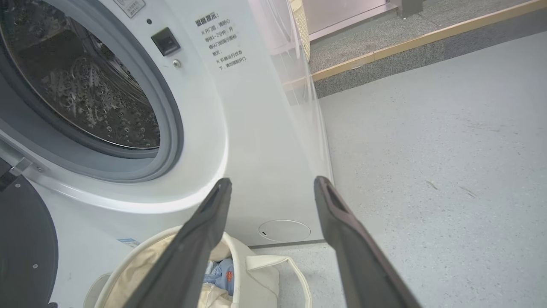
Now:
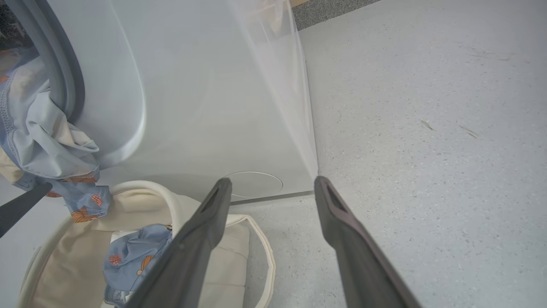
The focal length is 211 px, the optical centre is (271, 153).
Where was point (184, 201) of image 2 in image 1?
[236, 240]
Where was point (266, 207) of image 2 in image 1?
[294, 251]
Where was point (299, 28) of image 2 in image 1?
[319, 96]
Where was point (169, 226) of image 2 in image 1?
[213, 263]
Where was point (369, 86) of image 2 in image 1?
[381, 148]
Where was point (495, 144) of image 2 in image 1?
[491, 203]
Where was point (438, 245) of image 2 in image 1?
[447, 291]
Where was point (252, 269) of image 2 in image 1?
out of view
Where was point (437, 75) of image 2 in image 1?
[439, 142]
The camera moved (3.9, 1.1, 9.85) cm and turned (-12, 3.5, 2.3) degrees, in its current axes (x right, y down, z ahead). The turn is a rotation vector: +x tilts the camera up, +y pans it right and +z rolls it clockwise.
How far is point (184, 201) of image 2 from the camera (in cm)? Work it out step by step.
Same point in image 1: (236, 240)
Lens distortion: small
Corrected for the turn = (236, 240) rotated by (12, -3.5, -2.3) degrees = (228, 194)
Shift in x = 228 - 184 = 44 px
Pixels from centre = 228 - 271 = -43 px
Depth = (focal length * move right - pixels from centre * move ahead) / shift = (211 * 3.9 - (-43) * 9.85) / 44 = (822.9 - (-423.55)) / 44 = 1246.45 / 44 = 28.3 cm
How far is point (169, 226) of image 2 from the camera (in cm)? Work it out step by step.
Same point in image 1: (213, 263)
Lens distortion: small
Corrected for the turn = (213, 263) rotated by (12, -3.5, -2.3) degrees = (208, 215)
Shift in x = 208 - 169 = 39 px
Pixels from centre = 208 - 271 = -63 px
Depth = (focal length * move right - pixels from centre * move ahead) / shift = (211 * 3.9 - (-63) * 9.85) / 39 = (822.9 - (-620.55)) / 39 = 1443.45 / 39 = 37.0 cm
